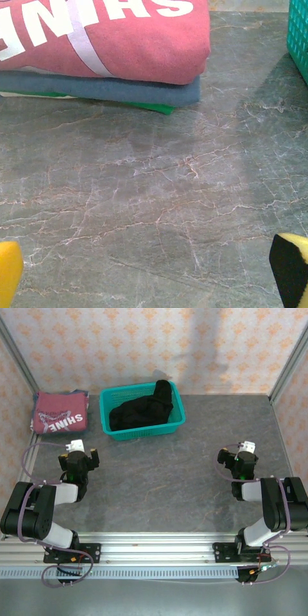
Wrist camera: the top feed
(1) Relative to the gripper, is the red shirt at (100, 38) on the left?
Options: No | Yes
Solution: Yes
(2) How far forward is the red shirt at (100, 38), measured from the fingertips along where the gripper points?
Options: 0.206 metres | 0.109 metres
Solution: 0.109 metres
